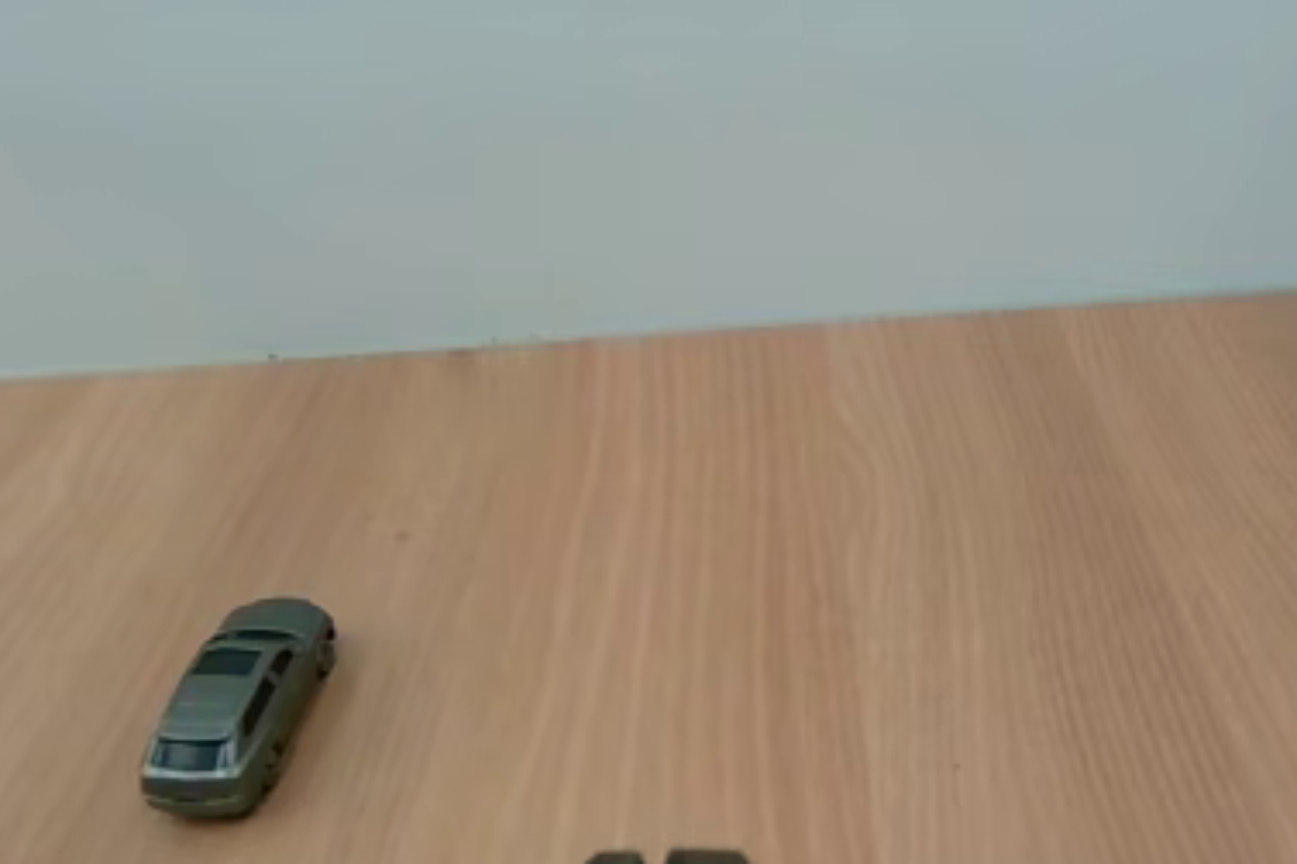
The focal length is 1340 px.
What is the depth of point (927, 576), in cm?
36.0
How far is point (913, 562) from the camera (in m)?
0.366
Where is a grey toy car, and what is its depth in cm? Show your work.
Pixel: (235, 710)
Opposite edges: (180, 678), (295, 734)
Span in pixels = √((295 - 180)² + (734 - 678)²) = 128 px
True span ≈ 2.8 cm
Distance = focal length × true span / span in pixels = 1340 × 2.8 / 128 = 29.3 cm
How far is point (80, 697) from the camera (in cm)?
33.9
